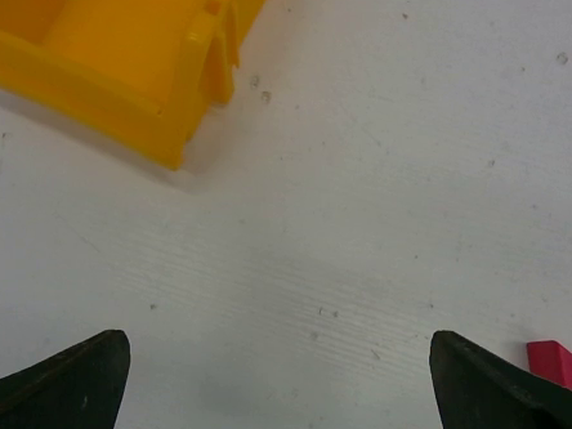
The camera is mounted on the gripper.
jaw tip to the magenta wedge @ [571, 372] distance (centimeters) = 17
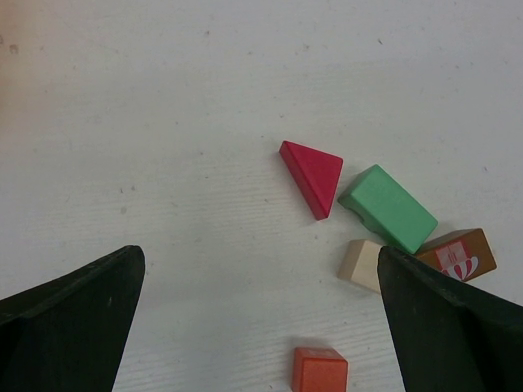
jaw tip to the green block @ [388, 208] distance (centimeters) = 14
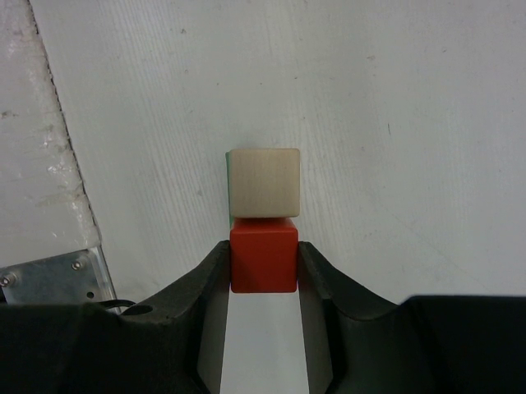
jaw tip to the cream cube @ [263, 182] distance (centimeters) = 3
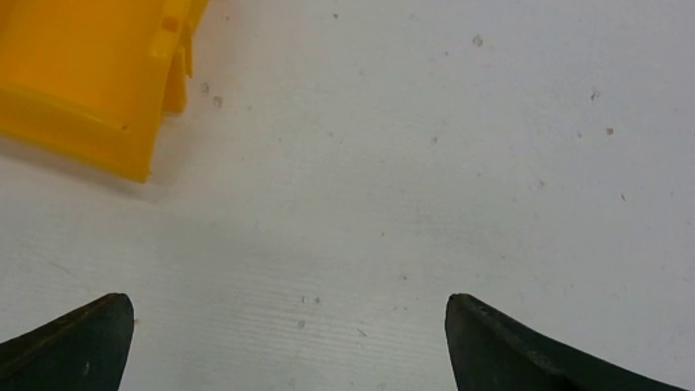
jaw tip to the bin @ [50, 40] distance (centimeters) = 24
